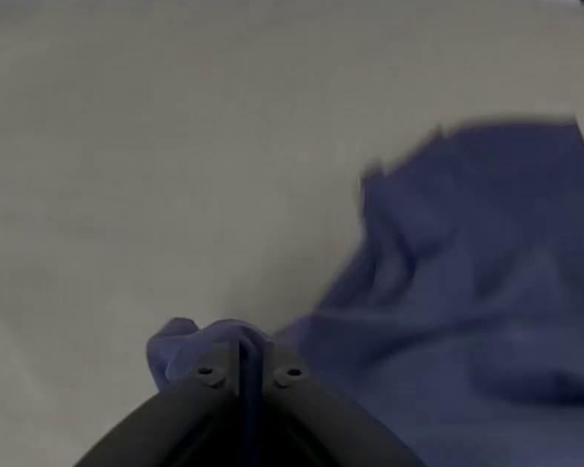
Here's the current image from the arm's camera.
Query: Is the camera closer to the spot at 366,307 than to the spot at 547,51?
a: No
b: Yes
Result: b
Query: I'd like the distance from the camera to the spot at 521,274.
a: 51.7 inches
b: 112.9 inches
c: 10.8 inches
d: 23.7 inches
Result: c
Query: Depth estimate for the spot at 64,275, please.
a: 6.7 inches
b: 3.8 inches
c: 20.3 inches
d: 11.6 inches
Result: d
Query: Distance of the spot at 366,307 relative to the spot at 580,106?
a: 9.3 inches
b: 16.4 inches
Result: b
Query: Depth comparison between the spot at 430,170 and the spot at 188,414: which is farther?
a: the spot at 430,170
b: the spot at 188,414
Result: a
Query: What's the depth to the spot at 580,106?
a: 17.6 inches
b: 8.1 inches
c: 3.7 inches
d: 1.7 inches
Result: a
